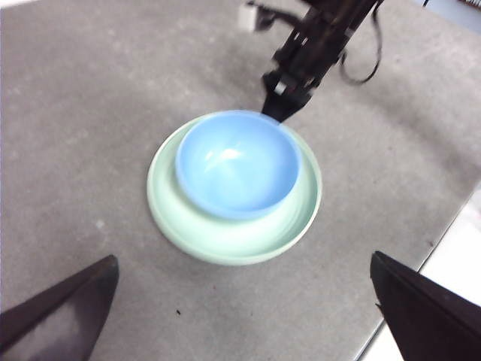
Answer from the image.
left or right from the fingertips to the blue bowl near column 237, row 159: left
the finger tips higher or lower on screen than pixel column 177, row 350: higher
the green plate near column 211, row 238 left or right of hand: left
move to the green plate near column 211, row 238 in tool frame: 4.0 cm left; 12.4 cm down; 23.0 cm forward
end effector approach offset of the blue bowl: 33.9 cm
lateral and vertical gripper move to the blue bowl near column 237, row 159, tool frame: 1.2 cm left; 6.4 cm down
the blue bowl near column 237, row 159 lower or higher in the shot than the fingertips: higher
